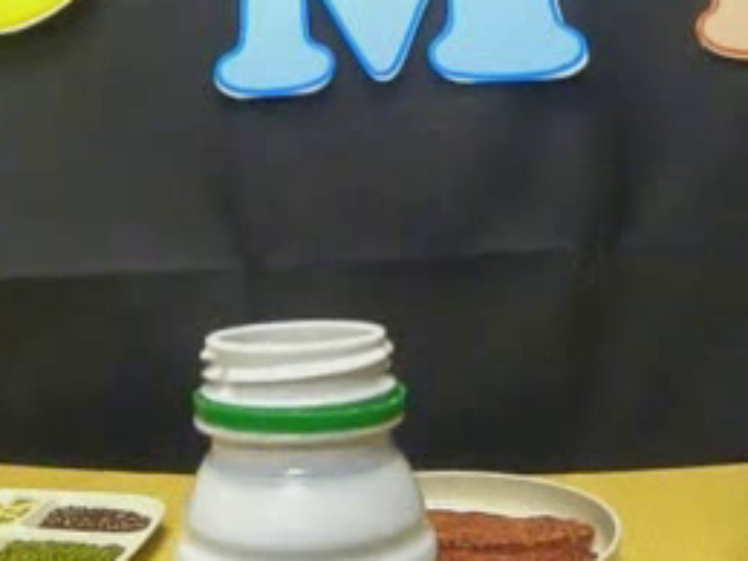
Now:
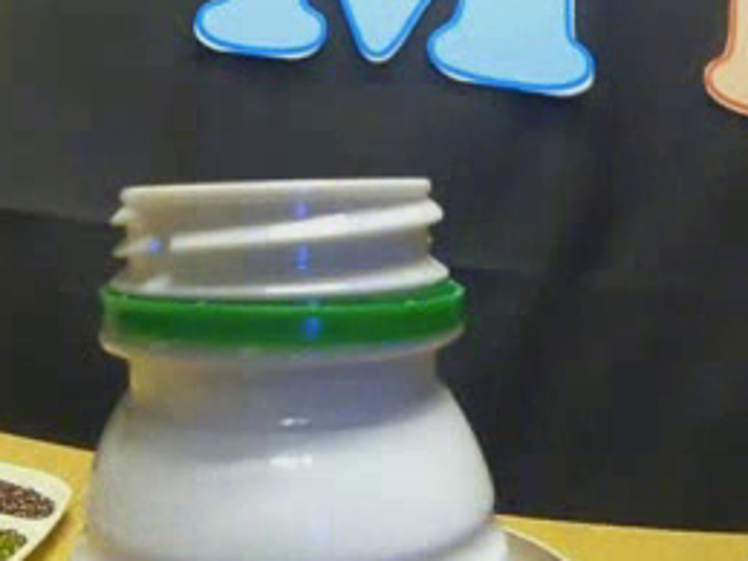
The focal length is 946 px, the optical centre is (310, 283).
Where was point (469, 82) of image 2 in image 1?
[474, 82]
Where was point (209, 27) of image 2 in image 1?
[227, 78]
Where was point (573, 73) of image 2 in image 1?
[569, 54]
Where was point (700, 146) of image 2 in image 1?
[705, 98]
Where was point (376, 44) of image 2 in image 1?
[382, 64]
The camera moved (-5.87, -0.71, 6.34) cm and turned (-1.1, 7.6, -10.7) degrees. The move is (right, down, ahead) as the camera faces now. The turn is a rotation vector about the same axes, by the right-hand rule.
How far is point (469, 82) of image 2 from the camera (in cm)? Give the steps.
Same point in image 1: (474, 82)
Lens distortion: too large to triangulate
Depth by eye: about 77.4 cm
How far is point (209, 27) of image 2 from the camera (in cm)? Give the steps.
Same point in image 1: (227, 78)
Lens distortion: too large to triangulate
Depth by eye: about 76.3 cm
